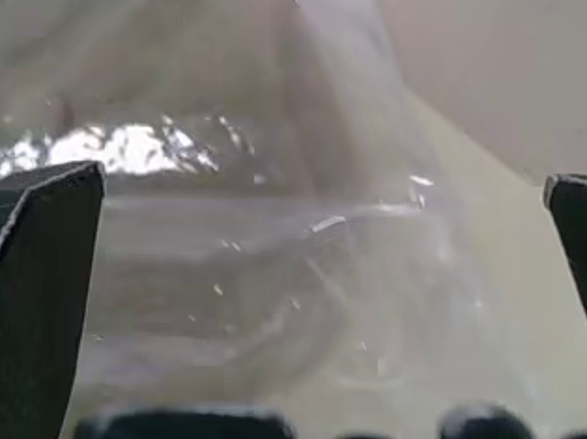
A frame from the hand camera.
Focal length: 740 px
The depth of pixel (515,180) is 10 inches.
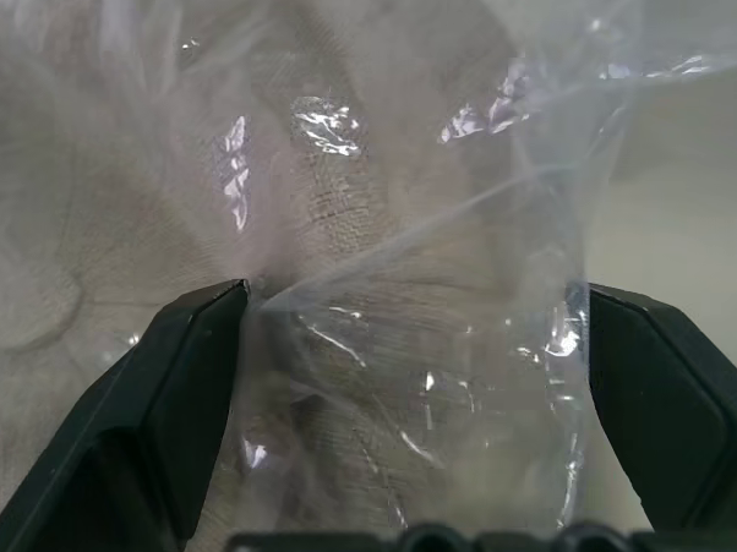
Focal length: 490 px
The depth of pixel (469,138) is 4 inches.
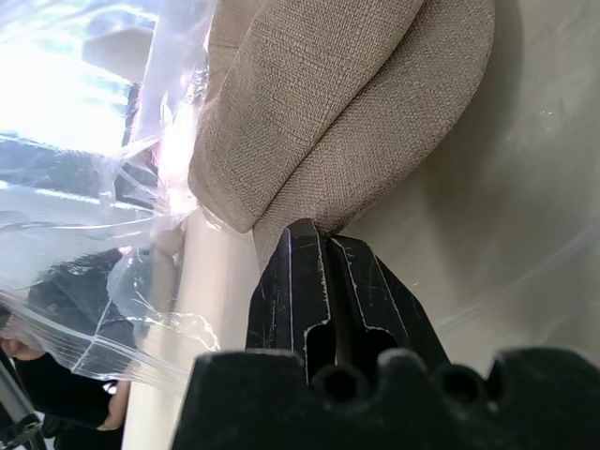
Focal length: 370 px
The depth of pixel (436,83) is 4 inches.
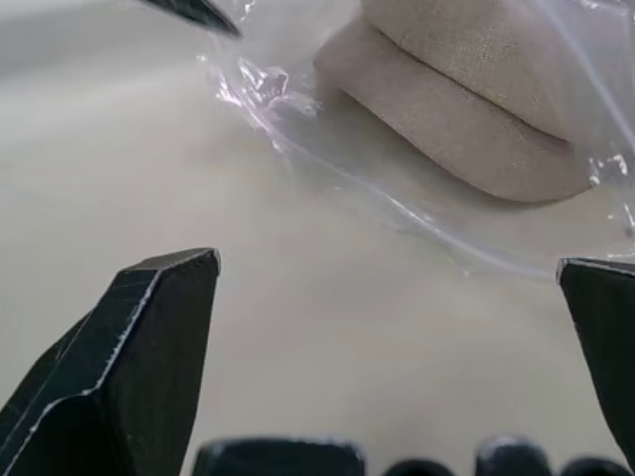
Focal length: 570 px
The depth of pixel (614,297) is 3 inches.
